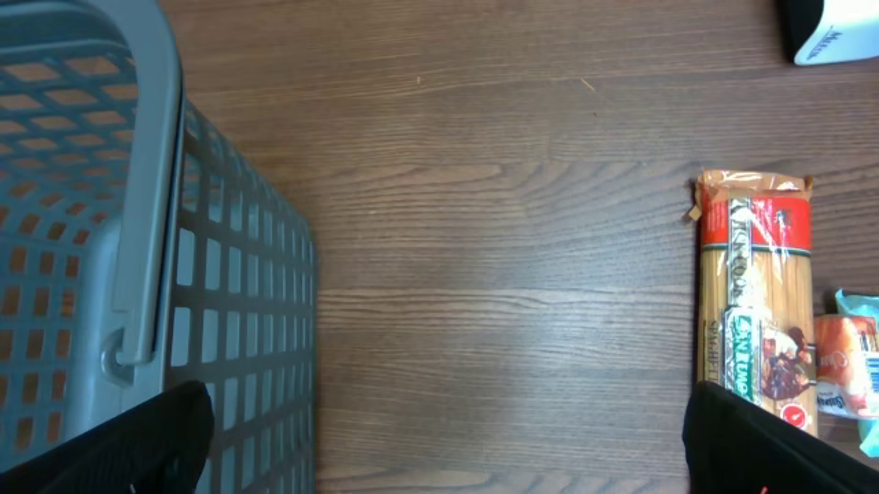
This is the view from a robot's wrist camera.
- How far into the scene is the grey plastic lattice basket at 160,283, counting from the camera? Tell me briefly.
- It's about 16.3 cm away.
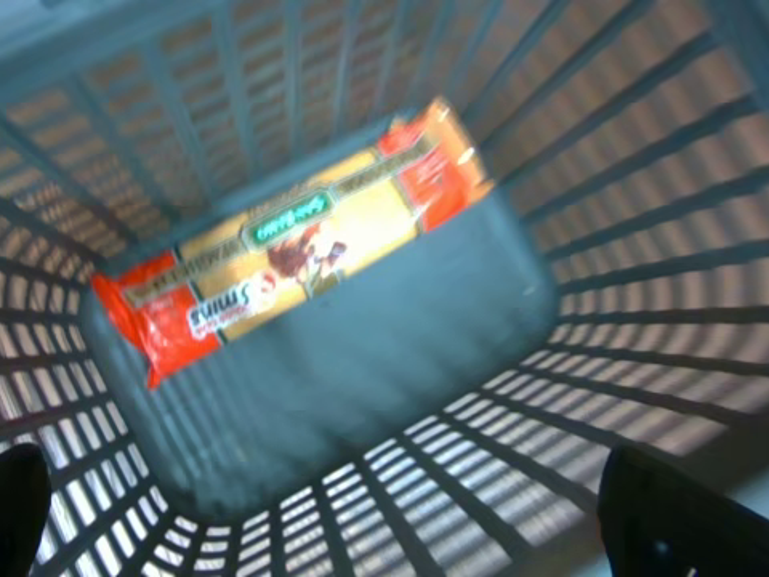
- How far into the scene is the grey plastic lattice basket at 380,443, counting from the camera? Tell me briefly.
- It's about 41.7 cm away.
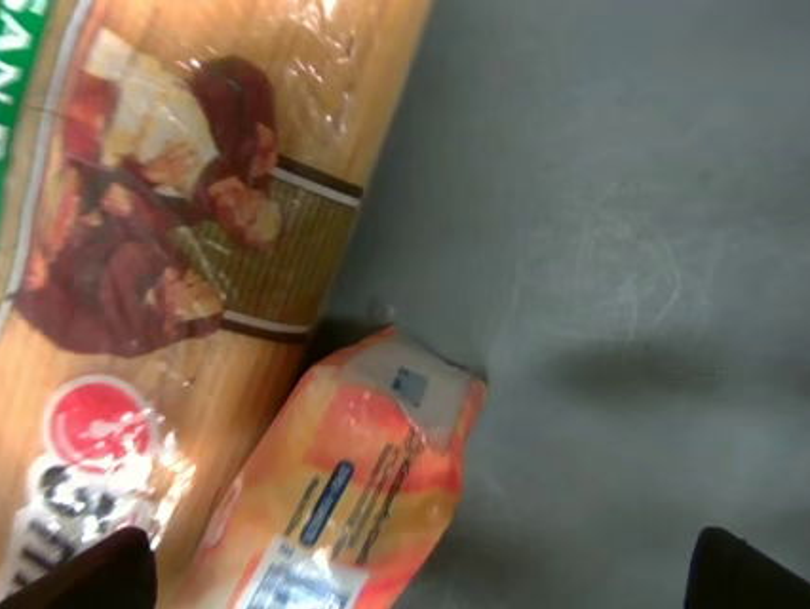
- How far into the scene is the small orange packet, counting from the camera? Tell me briefly.
- It's about 9.7 cm away.
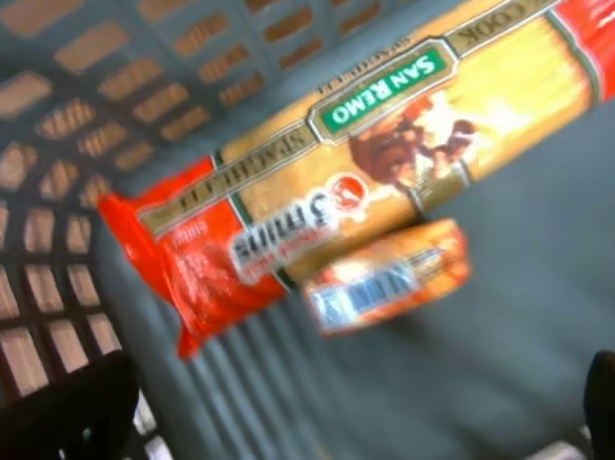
- How far into the scene is the grey plastic lattice basket at 106,80, counting from the camera? Tell me briefly.
- It's about 18.1 cm away.
